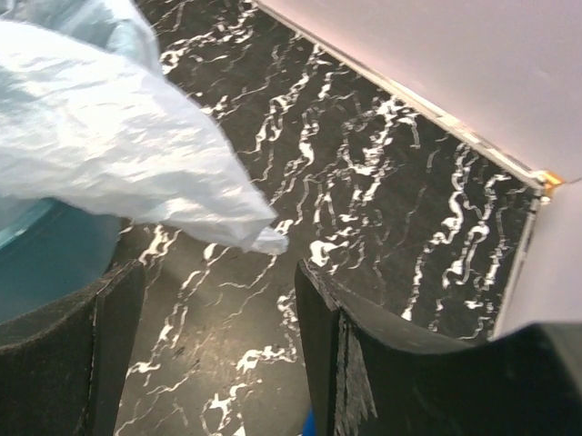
After a left-right mirror of this image, would the part of the trash bin at (48, 254) sit in the left or right half?
Answer:
right
Want the trash bag at (8, 117) farther from the image centre? Push it from which side, right or left?
Answer:
right
If the trash bag at (8, 117) swapped spots with whatever lies at the centre of the frame, would the trash bag at (8, 117) head left or right?
Answer:
right
If this photo were printed and then turned round through a half circle, which side would the trash bin at (48, 254) be on, right or left?
Answer:
right
